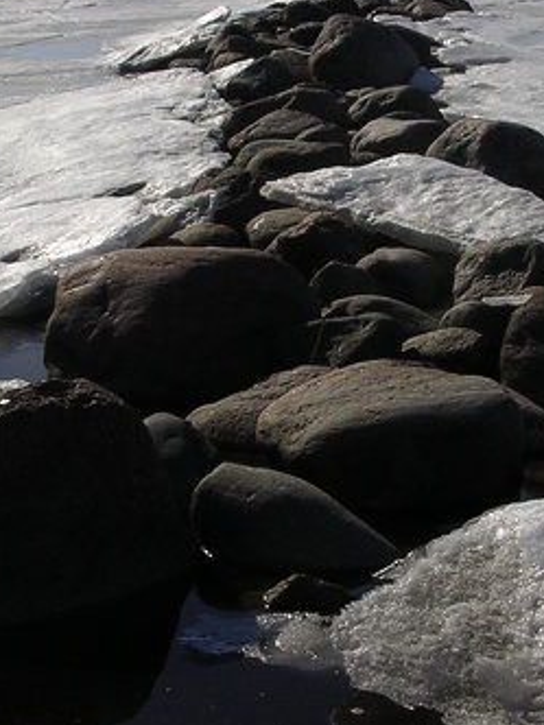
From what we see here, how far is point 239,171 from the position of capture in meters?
7.91

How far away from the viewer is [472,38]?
17.7 metres

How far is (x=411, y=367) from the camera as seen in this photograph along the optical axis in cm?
478

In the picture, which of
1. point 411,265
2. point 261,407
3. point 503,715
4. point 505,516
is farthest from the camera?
point 411,265

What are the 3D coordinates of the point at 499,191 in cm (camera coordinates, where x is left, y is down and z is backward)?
(-116, -88, -715)

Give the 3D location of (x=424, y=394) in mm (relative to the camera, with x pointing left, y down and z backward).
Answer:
(-477, 96, -4422)

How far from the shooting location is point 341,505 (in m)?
4.09

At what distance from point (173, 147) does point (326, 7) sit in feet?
33.9

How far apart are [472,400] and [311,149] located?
4249 millimetres

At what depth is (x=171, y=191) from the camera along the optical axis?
26.1 ft

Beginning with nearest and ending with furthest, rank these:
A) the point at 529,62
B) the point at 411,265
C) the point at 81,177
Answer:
the point at 411,265 → the point at 81,177 → the point at 529,62

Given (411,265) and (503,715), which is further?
(411,265)

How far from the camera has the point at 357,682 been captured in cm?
329

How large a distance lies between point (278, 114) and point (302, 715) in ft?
22.5

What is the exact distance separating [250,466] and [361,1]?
18094 millimetres

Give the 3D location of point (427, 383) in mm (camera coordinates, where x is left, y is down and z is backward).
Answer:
(-501, 64, -4572)

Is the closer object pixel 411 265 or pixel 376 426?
pixel 376 426

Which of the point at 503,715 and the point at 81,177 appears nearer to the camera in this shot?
the point at 503,715

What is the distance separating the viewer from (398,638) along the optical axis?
3449mm

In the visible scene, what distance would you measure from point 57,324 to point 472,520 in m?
2.11

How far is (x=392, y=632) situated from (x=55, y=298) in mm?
2860

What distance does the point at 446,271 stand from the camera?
6.51 meters

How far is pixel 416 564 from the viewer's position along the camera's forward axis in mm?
3800
